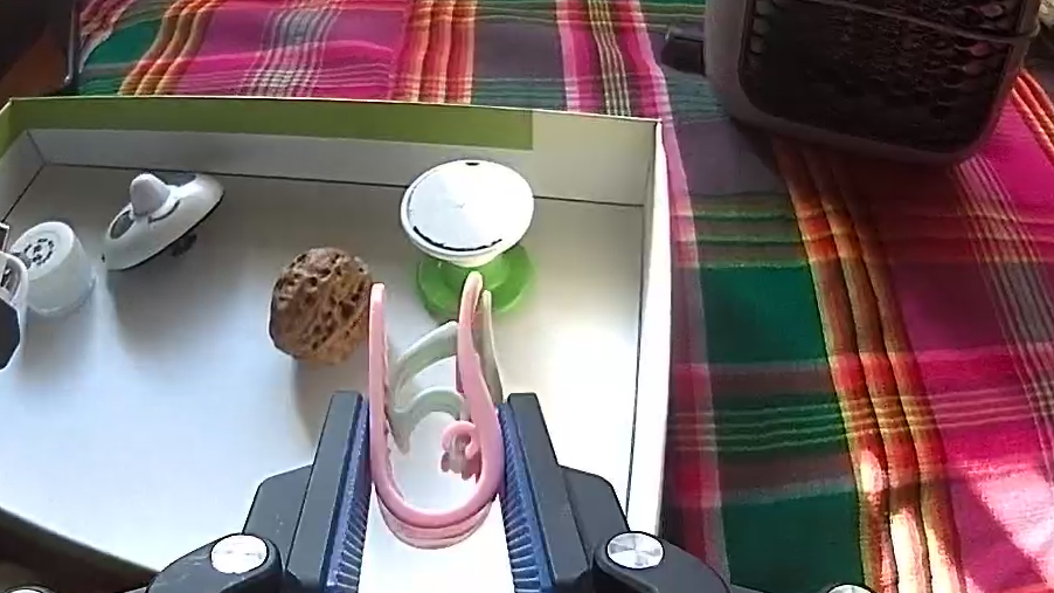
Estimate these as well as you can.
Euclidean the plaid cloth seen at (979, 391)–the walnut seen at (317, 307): 192 millimeters
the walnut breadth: 24 millimeters
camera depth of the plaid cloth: 162 millimeters
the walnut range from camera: 179 millimeters
